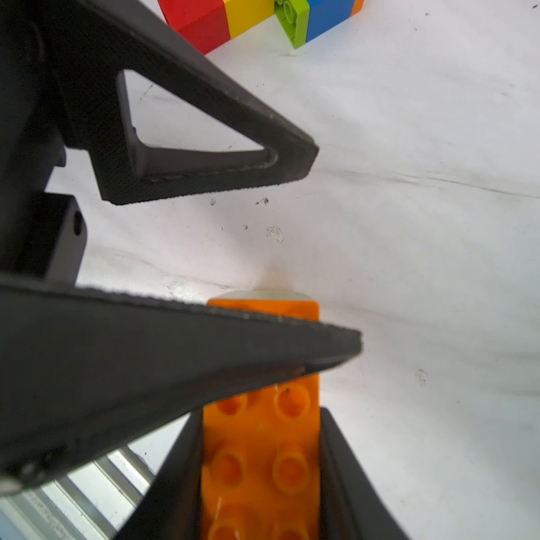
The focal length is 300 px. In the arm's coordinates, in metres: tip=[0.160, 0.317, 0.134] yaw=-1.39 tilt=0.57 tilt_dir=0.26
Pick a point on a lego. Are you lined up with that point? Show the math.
Lego: pixel (262, 428)
Going straight down, the gripper lands at: (261, 431)
Gap right in the image ≈ 0.000 m
Gap up in the image ≈ 0.008 m
Image right, in the arm's axes = (cos(yaw), sin(yaw)) = (cos(-1.39), sin(-1.39)) = (0.180, -0.984)
Image up, in the arm's axes = (-sin(yaw), cos(yaw)) = (0.984, 0.180)
Move = gap right × image right + gap up × image up = 0.000 × (0.180, -0.984) + 0.008 × (0.984, 0.180) = (0.008, 0.001) m
New position = tip + move = (0.160, 0.317) + (0.008, 0.001) = (0.168, 0.318) m
Distance to move = √(0.008² + 0.001²) = 0.008 m
Lined up (within 0.02 m)? 0.008 < 0.02, so yes
